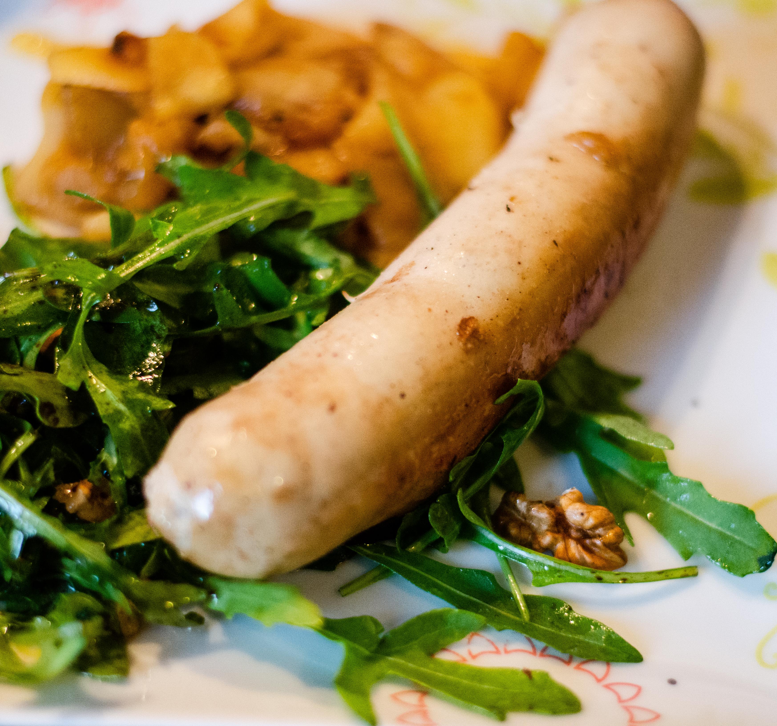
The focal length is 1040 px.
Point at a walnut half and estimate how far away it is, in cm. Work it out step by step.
Location: (563, 529)
Edges: (496, 509), (625, 554)
Size in the image = √((625 - 496)² + (554 - 509)²) = 137 px
Real size ≈ 2.5 cm
Depth = focal length · real size / size in the image = 1040 · 2.5 / 137 = 19.0 cm
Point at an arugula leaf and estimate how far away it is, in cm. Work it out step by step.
Location: (503, 606)
Edges: (352, 545), (641, 660)
Size in the image = √((641 - 352)² + (660 - 545)²) = 311 px
Real size ≈ 5.3 cm
Depth = focal length · real size / size in the image = 1040 · 5.3 / 311 = 17.7 cm
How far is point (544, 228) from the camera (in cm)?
18.9
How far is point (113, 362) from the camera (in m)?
0.182
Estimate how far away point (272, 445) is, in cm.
15.7
